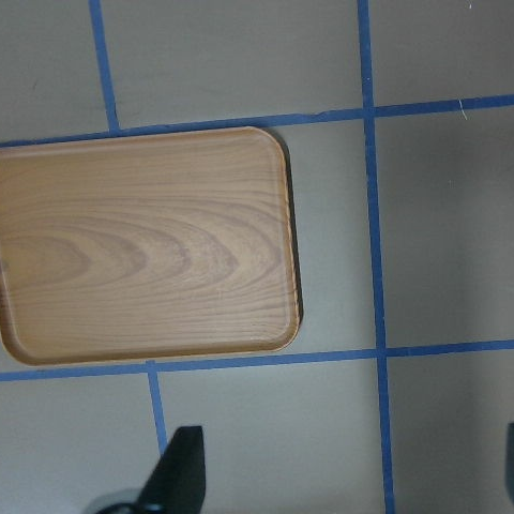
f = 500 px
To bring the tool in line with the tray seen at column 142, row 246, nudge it left.
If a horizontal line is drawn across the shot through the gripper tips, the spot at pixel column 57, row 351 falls above it.
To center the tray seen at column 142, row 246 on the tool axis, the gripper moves 18.2 centimeters to the left and 3.4 centimeters up.
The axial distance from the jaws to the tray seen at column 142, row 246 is 33.7 centimeters.
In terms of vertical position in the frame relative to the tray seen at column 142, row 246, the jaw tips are further down.
